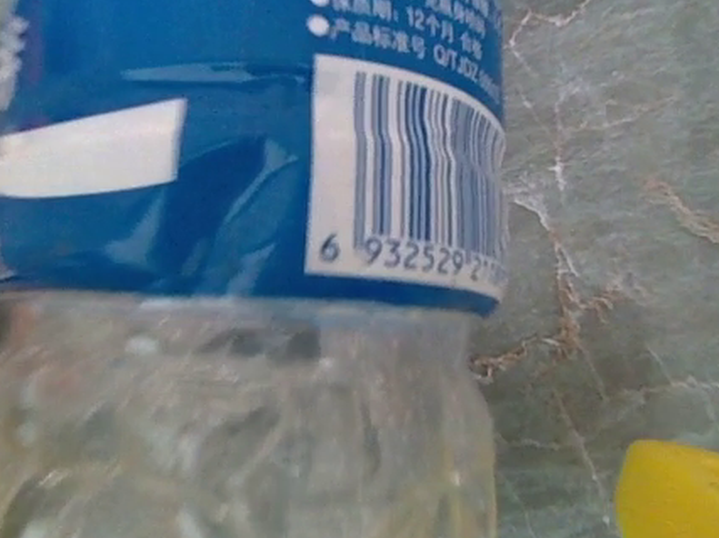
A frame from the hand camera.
| less depth (point (x=532, y=493) vs point (x=446, y=314)) | Point (x=446, y=314). |
| closer to camera (point (x=414, y=130) vs point (x=517, y=105)) | Point (x=414, y=130). |
| distance camera to point (x=144, y=387) | 5 cm. |
| proximity winner point (x=22, y=294) vs point (x=508, y=484) | Point (x=22, y=294). |
